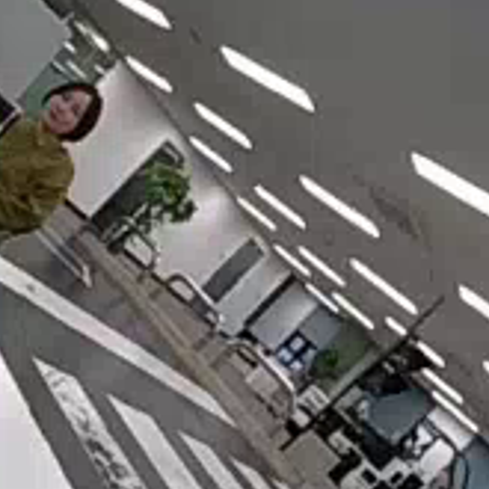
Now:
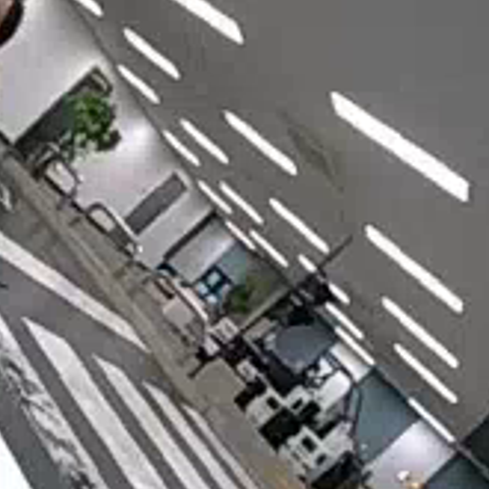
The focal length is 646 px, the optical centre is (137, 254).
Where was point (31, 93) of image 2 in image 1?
[105, 168]
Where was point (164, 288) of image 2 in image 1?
[247, 357]
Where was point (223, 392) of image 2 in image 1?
[316, 466]
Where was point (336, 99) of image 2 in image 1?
[417, 159]
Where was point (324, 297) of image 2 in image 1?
[420, 363]
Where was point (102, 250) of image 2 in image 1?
[182, 321]
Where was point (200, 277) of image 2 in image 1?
[282, 343]
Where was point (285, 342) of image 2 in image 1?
[380, 411]
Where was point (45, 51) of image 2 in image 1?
[118, 128]
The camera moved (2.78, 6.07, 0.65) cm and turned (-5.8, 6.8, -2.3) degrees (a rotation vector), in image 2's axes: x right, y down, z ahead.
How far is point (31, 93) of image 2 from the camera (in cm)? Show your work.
Match in image 1: (105, 168)
Lens distortion: small
Corrected for the turn = (105, 168) rotated by (5.8, -6.8, 2.3) degrees = (31, 96)
Shift in y = 96 − 93 = 3 px, too small to triangulate
Estimated depth ≈ 757.7 cm
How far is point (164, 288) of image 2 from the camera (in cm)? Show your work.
Match in image 1: (247, 357)
Lens distortion: small
Corrected for the turn = (247, 357) rotated by (5.8, -6.8, 2.3) degrees = (166, 293)
Shift in y = 293 − 288 = 5 px, too small to triangulate
Estimated depth ≈ 806.0 cm
